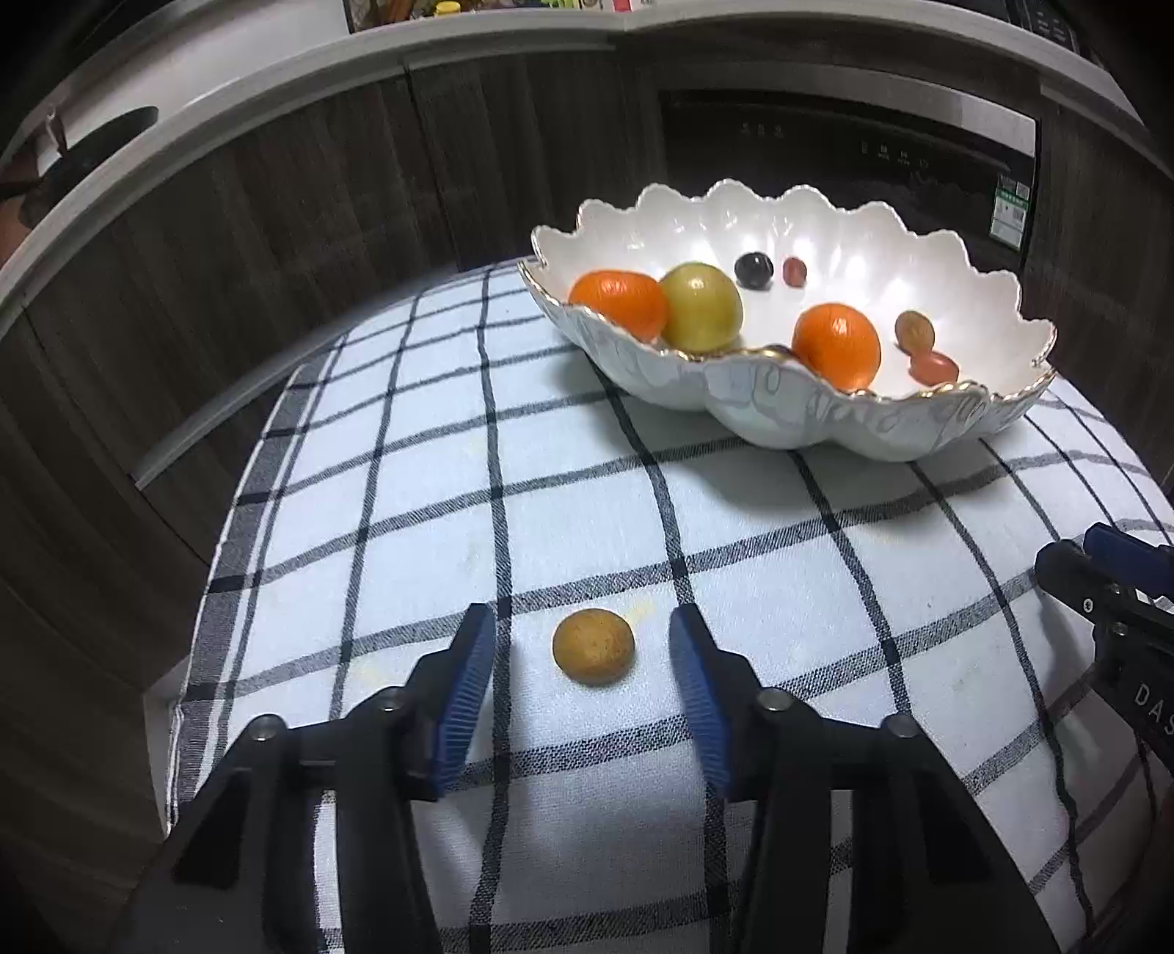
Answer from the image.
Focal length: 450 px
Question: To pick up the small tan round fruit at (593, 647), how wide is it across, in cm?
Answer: 2.3 cm

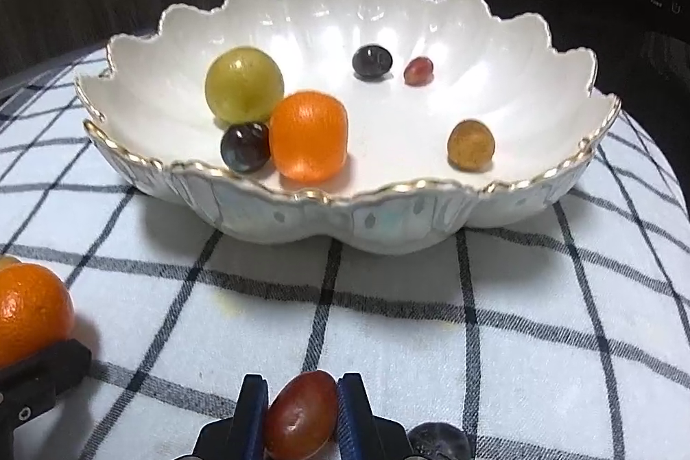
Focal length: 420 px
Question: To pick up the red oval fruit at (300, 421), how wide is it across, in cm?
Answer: 1.9 cm

